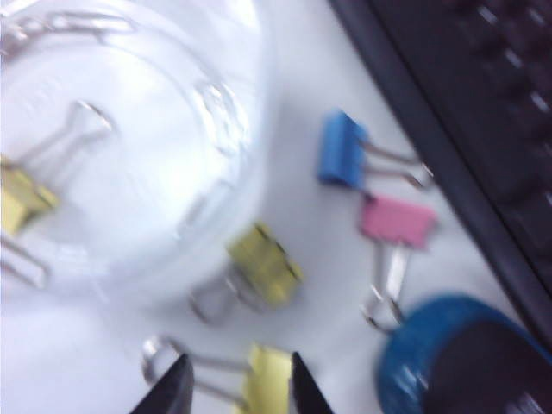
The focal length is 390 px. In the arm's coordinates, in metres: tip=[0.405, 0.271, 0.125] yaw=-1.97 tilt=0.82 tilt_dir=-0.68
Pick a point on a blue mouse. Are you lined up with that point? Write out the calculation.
Blue mouse: at (456, 357)
Spot straight below the gripper: (221, 340)
Error right in the image ≈ 0.067 m
Error up in the image ≈ -0.002 m
Image right, in the arm's axes = (cos(yaw), sin(yaw)) = (cos(-1.97), sin(-1.97)) = (-0.389, -0.921)
Image up, in the arm's axes = (-sin(yaw), cos(yaw)) = (0.921, -0.389)
Move = error right × image right + error up × image up = 0.067 × (-0.389, -0.921) + (-0.002) × (0.921, -0.389) = (-0.028, -0.061) m
Goal = tip + move = (0.405, 0.271) + (-0.028, -0.061) = (0.377, 0.210) m
Length of the move = √((-0.028)² + (-0.061)²) = 0.067 m
Lined up (within 0.02 m)? 0.067 ≥ 0.02, so no
